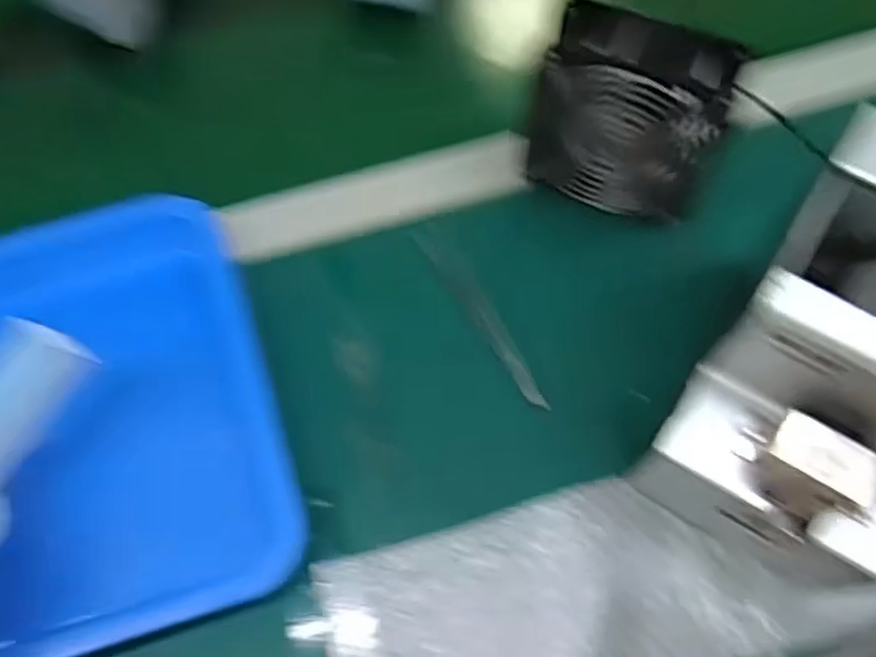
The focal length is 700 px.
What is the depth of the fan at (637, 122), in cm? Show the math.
Edge pixels: (659, 19), (603, 213)
True span ≈ 12.3 cm
Span in pixels = √((659 - 603)² + (213 - 19)²) = 202 px
Depth = focal length · true span / span in pixels = 700 · 12.3 / 202 = 42.6 cm
